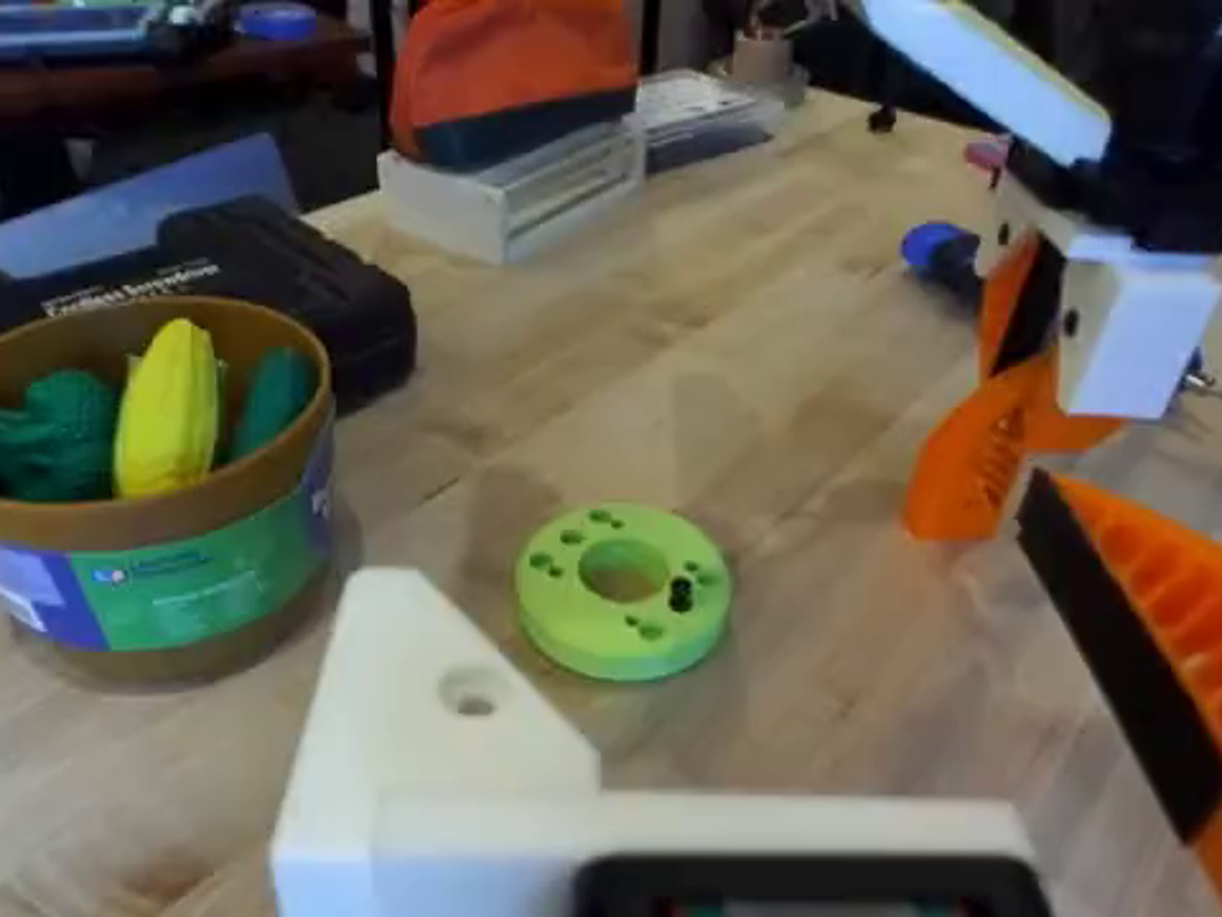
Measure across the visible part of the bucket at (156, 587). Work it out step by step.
Real size: about 15.0 cm
Edge pixels: (113, 308), (135, 682)
Size in the image = sqrt((135 - 113)^2 + (682 - 308)^2) = 375 px
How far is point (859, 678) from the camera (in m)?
0.365
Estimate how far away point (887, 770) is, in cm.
33.2
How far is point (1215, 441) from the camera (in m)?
0.502
